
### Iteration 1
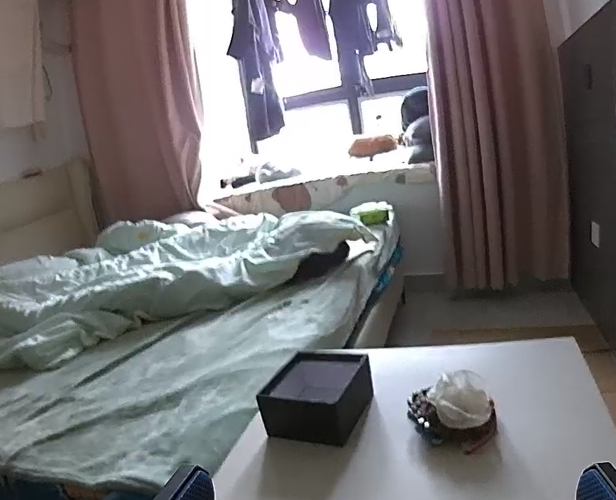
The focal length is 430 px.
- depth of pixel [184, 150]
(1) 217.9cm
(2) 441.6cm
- 1
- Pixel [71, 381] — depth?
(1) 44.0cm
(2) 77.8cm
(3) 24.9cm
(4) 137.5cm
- 2
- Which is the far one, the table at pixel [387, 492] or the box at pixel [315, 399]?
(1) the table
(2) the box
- 2
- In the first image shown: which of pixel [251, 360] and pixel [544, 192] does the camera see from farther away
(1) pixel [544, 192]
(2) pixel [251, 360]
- 1

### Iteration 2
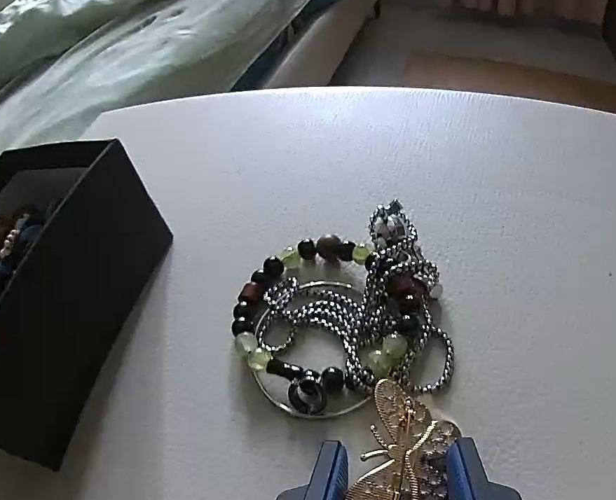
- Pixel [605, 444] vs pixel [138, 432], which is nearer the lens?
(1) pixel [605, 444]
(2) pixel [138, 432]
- 1
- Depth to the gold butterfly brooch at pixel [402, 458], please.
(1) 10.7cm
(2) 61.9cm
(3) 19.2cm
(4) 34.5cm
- 1
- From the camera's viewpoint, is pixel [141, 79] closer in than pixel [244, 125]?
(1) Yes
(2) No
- 2
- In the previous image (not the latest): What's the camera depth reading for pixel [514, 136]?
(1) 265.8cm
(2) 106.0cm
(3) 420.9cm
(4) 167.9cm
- 4
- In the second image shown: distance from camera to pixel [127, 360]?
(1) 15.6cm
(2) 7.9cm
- 1
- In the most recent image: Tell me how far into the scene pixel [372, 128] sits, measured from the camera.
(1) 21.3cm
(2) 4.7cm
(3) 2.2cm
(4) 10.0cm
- 1
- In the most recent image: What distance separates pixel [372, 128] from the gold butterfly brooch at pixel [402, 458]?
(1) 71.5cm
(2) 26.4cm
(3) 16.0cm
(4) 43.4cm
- 3
